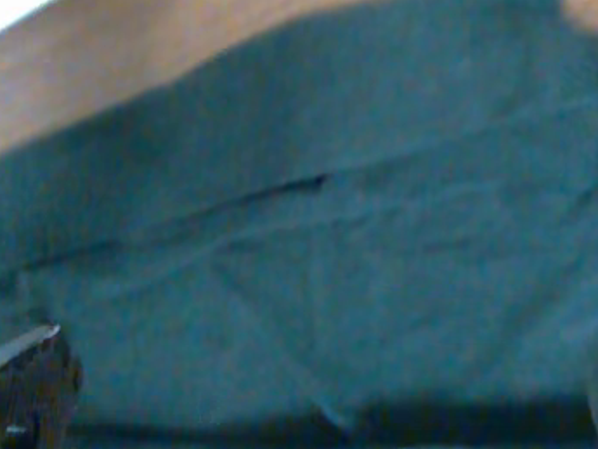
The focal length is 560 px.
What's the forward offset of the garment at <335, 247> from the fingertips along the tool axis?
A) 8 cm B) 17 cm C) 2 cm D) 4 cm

B

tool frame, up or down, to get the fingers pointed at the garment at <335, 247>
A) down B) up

A

